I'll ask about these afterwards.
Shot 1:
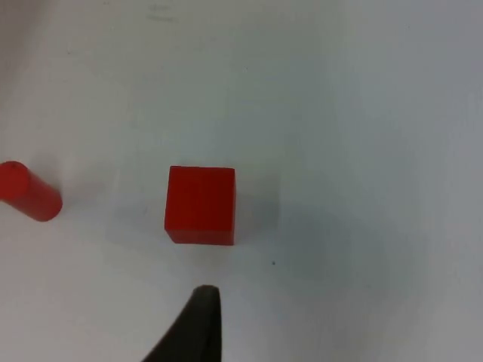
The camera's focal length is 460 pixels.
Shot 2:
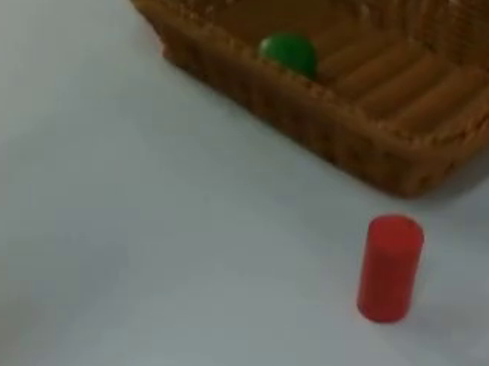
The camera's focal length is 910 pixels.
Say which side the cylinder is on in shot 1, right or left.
left
